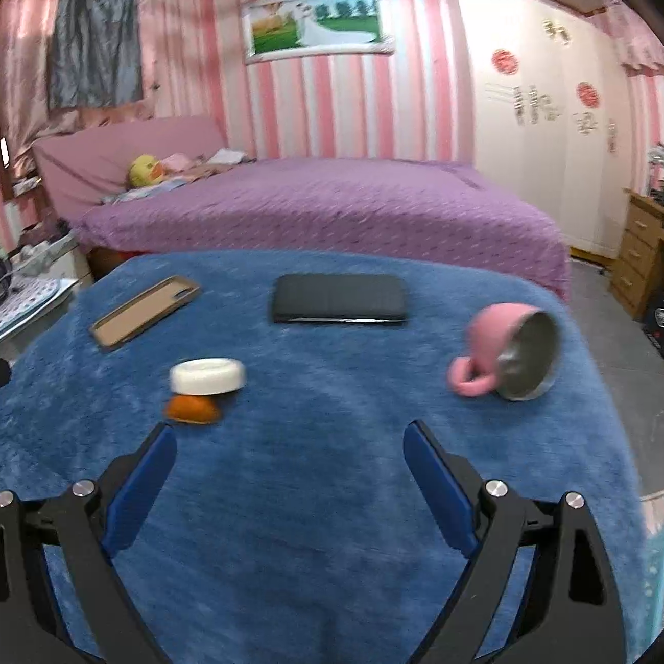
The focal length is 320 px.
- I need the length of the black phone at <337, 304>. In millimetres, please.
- 154 millimetres.
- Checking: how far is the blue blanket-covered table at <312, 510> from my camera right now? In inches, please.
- 6.9 inches.
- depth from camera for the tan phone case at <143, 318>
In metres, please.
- 0.368 metres.
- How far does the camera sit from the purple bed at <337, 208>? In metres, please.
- 0.907 metres.
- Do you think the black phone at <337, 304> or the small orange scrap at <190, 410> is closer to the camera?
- The small orange scrap.
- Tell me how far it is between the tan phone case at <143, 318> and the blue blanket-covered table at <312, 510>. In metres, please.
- 0.305 metres.
